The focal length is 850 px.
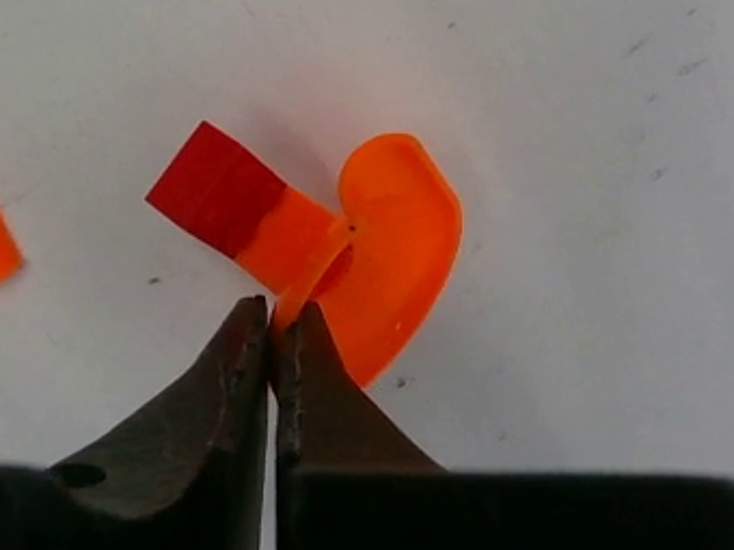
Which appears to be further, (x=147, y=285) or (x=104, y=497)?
(x=147, y=285)

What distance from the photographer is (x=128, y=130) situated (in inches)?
5.98

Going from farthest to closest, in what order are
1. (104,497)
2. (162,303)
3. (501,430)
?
(501,430) > (162,303) > (104,497)

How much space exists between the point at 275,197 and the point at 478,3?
0.055 meters

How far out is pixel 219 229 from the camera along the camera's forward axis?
0.142 metres

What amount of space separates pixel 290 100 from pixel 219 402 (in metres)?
0.077

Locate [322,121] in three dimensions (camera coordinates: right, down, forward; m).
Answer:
(-0.009, -0.029, 0.161)

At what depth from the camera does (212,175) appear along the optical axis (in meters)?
0.139

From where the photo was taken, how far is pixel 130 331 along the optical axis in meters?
0.167

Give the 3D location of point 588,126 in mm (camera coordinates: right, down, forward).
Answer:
(45, -31, 175)

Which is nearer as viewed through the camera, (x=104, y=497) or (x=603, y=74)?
(x=104, y=497)

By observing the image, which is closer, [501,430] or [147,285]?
[147,285]

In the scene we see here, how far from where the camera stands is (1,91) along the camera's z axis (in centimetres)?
14.4

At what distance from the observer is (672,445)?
213mm

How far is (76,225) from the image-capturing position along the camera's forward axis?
0.156 metres

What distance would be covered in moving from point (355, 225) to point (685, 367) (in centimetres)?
9.5

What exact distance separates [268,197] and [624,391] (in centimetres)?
10.5

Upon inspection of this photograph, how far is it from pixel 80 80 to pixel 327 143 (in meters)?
0.047

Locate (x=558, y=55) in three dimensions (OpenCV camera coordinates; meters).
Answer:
(0.037, -0.043, 0.167)

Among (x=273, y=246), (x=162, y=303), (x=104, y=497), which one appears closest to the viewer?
(x=104, y=497)

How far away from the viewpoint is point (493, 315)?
7.35 inches

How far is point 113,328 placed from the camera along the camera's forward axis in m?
0.166
